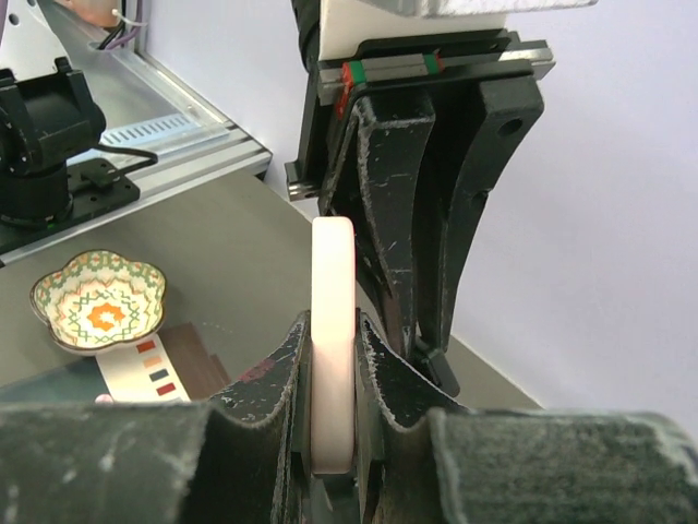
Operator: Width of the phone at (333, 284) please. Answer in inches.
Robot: 0.4 inches
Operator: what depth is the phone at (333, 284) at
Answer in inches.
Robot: 4.5 inches
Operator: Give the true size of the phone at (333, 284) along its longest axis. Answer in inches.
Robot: 2.7 inches
